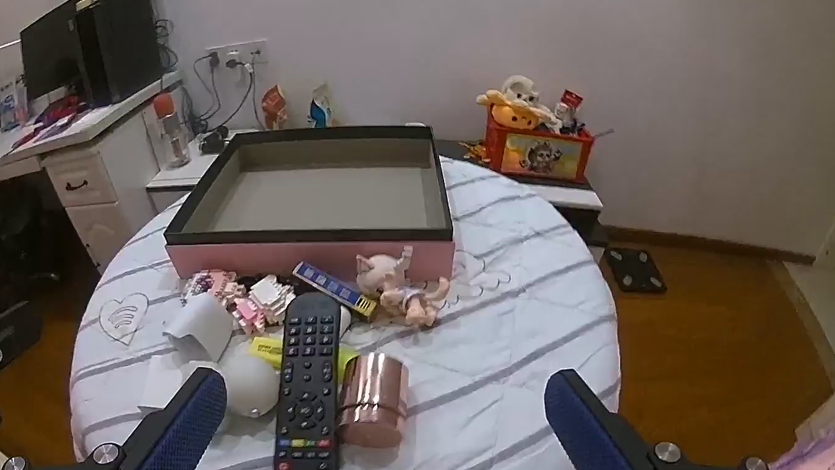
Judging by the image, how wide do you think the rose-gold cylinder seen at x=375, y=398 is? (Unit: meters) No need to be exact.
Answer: Approx. 0.04 meters.
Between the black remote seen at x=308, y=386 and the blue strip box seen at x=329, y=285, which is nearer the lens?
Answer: The black remote.
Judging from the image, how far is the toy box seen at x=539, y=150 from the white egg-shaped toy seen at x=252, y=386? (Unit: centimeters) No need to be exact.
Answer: Approx. 107 centimeters.
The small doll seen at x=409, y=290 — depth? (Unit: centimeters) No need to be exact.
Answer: Approx. 31 centimeters.
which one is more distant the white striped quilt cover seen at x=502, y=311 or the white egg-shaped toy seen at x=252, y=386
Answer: The white striped quilt cover.
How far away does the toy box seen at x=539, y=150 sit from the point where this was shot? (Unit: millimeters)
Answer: Approx. 1050 millimeters.
